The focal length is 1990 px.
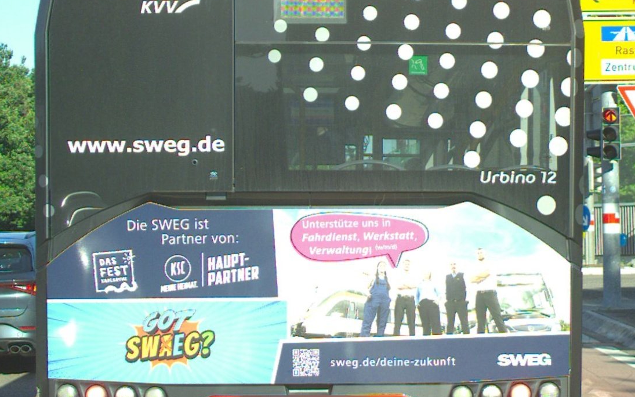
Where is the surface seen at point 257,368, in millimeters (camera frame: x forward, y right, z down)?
(9041, -271, 768)

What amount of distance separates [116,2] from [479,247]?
1998mm

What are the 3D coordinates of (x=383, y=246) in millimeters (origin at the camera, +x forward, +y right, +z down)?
(9029, 300, 217)

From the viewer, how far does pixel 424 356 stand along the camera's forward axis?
9051 mm

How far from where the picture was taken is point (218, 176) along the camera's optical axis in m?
9.03

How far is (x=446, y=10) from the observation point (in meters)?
9.02

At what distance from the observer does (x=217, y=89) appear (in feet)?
29.7

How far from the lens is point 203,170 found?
9.03 metres

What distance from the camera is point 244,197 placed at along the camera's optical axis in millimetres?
9046

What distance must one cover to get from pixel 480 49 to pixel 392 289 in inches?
45.7

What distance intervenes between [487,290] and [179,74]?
1715 millimetres

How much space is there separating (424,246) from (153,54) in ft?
4.96

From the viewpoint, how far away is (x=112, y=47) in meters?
9.14

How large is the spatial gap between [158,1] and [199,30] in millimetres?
265

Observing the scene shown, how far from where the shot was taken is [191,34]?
9.07m

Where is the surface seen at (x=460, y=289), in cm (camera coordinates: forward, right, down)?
(902, 65, 41)

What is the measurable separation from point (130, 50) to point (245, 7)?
0.57m

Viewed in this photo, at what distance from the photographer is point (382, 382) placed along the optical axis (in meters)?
9.03
